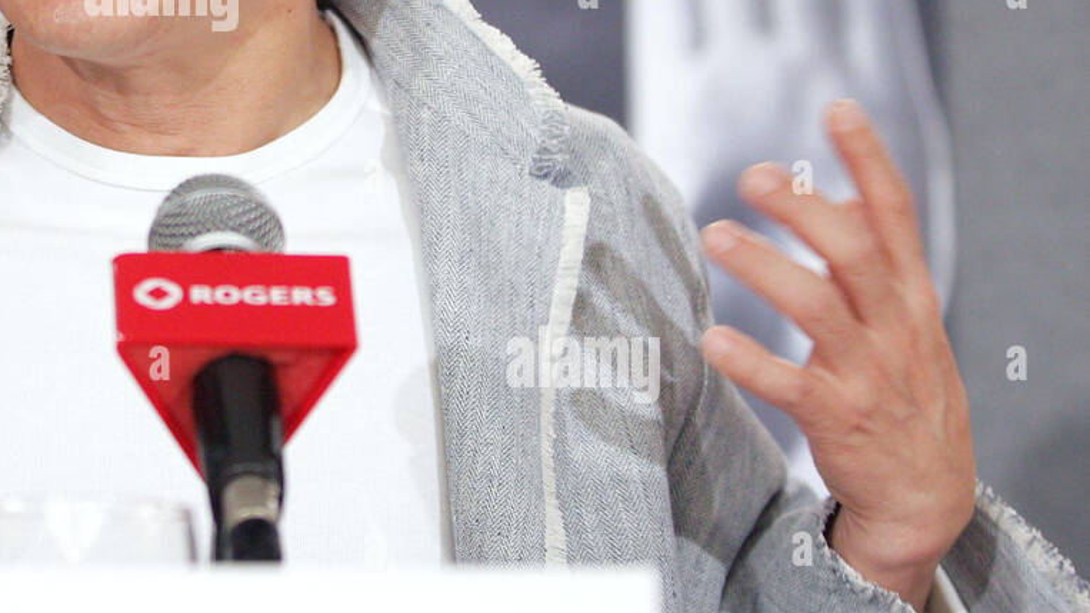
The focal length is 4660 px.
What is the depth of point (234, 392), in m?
1.405
